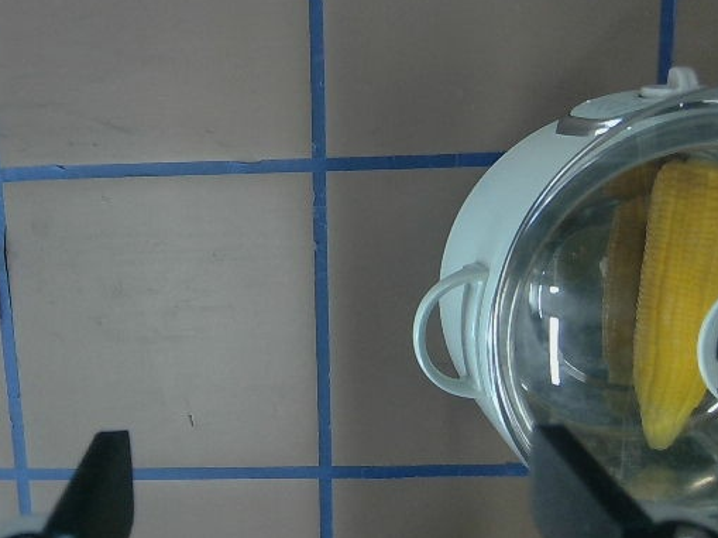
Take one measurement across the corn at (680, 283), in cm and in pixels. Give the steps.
Real span ≈ 18.1 cm
Edges: (662, 448), (695, 159)
Span in the image = sqrt((695 - 662)^2 + (448 - 159)^2) = 291 px
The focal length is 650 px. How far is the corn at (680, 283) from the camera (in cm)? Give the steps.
Depth = focal length * real span / span in the image = 650 * 18.1 / 291 = 40.4 cm
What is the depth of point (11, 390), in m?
0.507
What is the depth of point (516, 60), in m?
0.455
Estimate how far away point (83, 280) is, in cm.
49.1
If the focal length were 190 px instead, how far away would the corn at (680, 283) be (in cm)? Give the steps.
Depth = focal length * real span / span in the image = 190 * 18.1 / 291 = 11.8 cm
